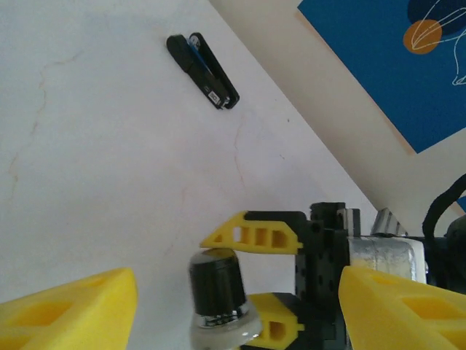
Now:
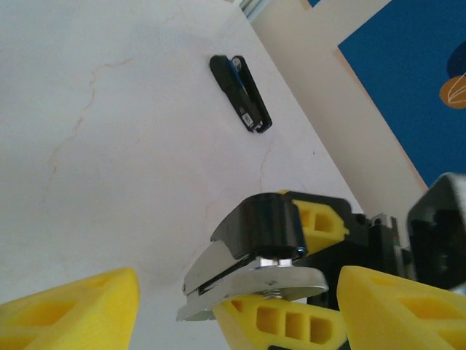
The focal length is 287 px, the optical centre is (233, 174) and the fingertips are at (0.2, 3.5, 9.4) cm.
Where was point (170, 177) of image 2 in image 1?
[141, 168]
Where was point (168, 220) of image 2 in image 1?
[145, 210]
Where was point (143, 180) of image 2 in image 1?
[113, 175]
